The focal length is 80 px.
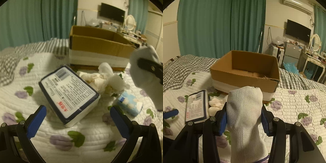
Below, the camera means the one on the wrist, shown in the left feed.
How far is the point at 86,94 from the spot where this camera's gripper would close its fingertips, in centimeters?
2.4

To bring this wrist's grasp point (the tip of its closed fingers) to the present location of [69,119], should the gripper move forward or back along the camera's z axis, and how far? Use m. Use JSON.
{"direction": "back", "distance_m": 0.022}

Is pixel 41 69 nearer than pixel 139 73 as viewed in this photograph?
No

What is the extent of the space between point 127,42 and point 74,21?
1909mm

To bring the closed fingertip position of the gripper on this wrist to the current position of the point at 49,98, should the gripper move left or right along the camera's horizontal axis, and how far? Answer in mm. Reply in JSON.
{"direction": "left", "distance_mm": 52}

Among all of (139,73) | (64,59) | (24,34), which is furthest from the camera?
(24,34)

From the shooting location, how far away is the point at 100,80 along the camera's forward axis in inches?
5.96

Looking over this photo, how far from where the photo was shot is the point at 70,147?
0.11m

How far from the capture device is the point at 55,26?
5.040ft

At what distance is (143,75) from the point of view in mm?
101

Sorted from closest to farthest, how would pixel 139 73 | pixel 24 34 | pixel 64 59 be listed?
pixel 139 73, pixel 64 59, pixel 24 34

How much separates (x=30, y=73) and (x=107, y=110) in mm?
258

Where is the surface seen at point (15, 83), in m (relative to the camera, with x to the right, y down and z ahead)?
(-0.230, 0.004, 0.199)

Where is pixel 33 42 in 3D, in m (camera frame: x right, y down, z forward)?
(-0.955, -0.816, 1.204)

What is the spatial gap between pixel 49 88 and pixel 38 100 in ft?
0.22

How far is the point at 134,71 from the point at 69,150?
0.638 feet

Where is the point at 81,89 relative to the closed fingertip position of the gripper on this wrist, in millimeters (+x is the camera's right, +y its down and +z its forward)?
(6, -25, 5)

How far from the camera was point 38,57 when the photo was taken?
26.1cm

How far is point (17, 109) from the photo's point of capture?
0.13 m

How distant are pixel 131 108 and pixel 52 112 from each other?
184mm

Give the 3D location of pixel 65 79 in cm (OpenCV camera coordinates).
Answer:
(-3.2, -0.3, 15.1)

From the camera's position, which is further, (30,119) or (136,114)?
(136,114)

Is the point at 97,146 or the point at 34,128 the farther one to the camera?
the point at 97,146

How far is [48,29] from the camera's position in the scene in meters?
1.54

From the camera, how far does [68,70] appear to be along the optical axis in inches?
6.61

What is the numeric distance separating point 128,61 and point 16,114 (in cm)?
36.6

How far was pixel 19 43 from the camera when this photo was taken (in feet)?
2.58
